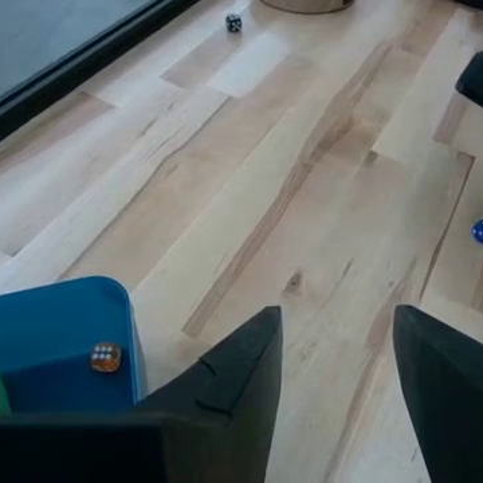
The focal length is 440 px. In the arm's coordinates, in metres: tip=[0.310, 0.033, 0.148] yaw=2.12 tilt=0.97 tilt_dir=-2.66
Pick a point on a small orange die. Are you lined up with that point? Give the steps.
Small orange die: at (105, 361)
Going straight down, the gripper lands at: (296, 448)
Offset right in the picture ≈ -0.113 m
Offset up in the picture ≈ 0.043 m
Picture right, in the arm's axes = (cos(yaw), sin(yaw)) = (cos(2.12), sin(2.12)) = (-0.522, 0.853)
Picture up, in the arm's axes = (-sin(yaw), cos(yaw)) = (-0.853, -0.522)
Move = offset right · picture right + offset up · picture up = -0.113 · (-0.522, 0.853) + 0.043 · (-0.853, -0.522) = (0.022, -0.119) m
Target = tip + move = (0.310, 0.033) + (0.022, -0.119) = (0.332, -0.086) m
Distance to move = √(0.022² + (-0.119)²) = 0.121 m
Lined up (within 0.02 m)? 0.121 ≥ 0.02, so no
